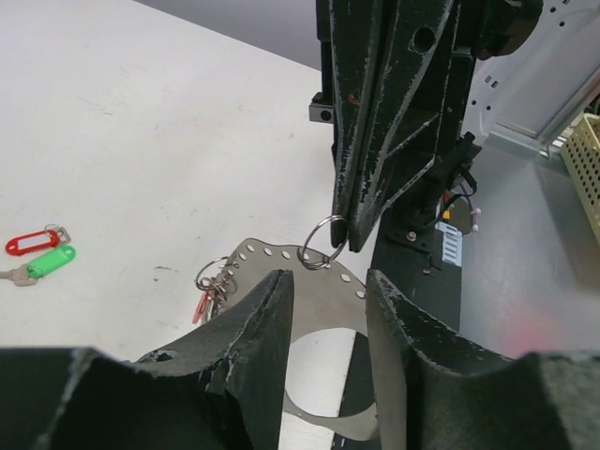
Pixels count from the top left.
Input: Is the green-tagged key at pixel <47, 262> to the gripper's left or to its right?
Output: left
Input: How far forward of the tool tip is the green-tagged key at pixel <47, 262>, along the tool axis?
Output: 0.159 m
